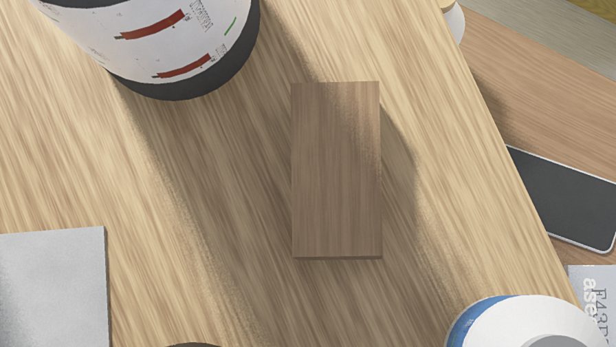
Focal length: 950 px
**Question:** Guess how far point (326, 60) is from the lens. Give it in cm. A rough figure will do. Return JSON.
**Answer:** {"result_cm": 48}

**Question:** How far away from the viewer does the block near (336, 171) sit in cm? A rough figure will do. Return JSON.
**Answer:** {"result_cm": 43}

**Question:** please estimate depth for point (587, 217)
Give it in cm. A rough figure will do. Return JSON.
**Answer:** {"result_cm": 93}

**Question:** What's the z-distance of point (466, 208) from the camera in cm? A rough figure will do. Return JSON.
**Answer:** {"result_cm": 47}

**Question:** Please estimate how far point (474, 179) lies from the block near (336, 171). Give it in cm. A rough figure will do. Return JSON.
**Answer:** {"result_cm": 8}

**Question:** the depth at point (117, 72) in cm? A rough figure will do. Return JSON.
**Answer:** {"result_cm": 43}

